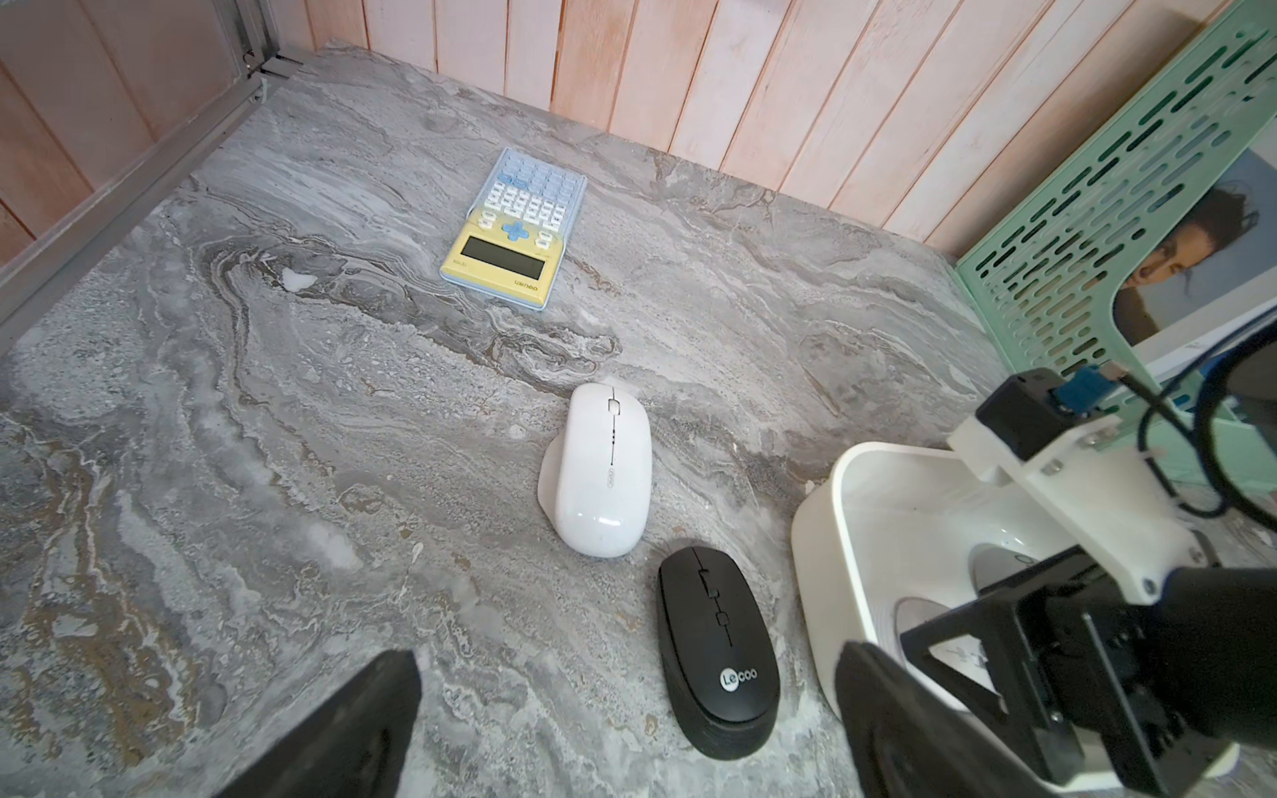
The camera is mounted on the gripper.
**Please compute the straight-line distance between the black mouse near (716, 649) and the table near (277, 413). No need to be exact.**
27 cm

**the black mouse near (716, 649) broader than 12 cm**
no

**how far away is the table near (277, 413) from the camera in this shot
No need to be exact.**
25 cm

